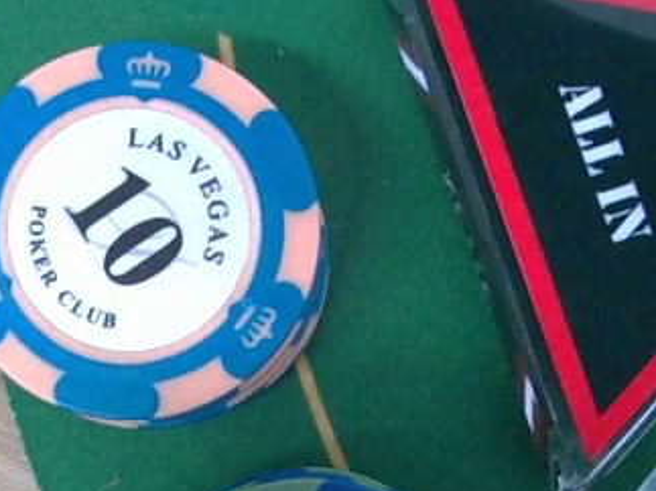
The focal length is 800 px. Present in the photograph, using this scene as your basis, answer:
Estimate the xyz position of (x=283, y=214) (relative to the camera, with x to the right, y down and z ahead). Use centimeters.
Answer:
(-0.5, -0.3, 8.3)

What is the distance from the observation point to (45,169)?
8.4 centimetres

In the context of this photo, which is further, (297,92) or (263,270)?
(297,92)

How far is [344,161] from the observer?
0.10 m

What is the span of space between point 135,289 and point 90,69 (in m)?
0.02

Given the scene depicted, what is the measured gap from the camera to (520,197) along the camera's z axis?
9.0cm

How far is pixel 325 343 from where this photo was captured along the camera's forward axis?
0.10 meters

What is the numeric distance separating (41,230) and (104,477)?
0.03 m

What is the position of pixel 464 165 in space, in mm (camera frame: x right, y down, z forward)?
(15, -9, 92)

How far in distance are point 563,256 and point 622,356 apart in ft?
0.04

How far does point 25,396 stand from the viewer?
9.8 cm

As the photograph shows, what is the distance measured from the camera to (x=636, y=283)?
8.8 cm

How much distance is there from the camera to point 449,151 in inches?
3.71

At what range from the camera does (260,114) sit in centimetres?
8.5

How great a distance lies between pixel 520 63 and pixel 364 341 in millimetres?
37

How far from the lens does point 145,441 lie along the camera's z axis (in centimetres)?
9.6

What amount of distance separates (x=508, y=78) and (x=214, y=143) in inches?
1.33

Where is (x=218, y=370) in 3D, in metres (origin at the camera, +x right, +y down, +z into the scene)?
(-0.011, 0.013, 0.081)
